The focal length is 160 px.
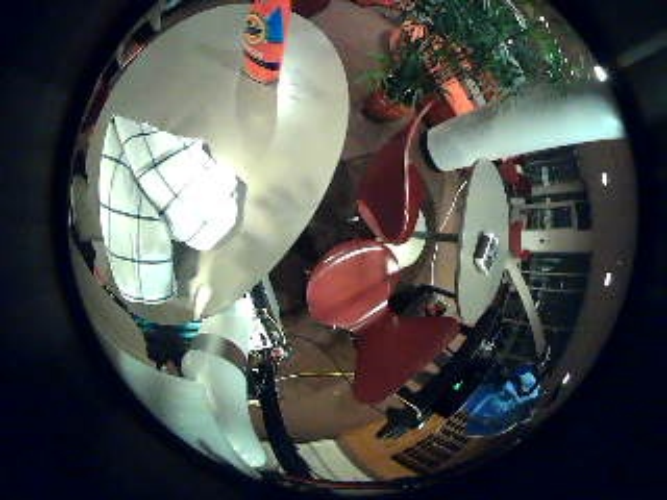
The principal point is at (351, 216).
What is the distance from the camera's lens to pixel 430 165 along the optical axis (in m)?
1.585

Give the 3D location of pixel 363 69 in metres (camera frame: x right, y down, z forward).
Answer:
(0.122, -1.478, 1.359)

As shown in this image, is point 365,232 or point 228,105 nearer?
point 228,105

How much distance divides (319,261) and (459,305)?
23.65 inches

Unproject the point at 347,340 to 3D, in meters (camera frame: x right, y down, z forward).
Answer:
(-0.044, 1.087, 1.031)

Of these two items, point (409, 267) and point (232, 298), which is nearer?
point (232, 298)

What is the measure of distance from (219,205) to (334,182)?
37.38 inches

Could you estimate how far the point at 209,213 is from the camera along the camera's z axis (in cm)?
16.1

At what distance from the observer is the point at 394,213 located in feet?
1.204

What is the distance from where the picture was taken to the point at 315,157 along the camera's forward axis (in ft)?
0.898

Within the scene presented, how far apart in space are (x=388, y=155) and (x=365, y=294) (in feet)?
1.988

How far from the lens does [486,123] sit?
0.908 metres

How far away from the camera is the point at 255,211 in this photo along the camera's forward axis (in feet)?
0.737

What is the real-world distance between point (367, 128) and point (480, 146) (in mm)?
991

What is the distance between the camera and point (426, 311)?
1027 millimetres

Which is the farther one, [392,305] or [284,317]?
[392,305]

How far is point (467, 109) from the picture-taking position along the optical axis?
4.887ft

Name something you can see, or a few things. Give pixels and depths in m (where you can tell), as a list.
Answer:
- bottle (265, 40)
- smaller round table (484, 240): 0.537 m
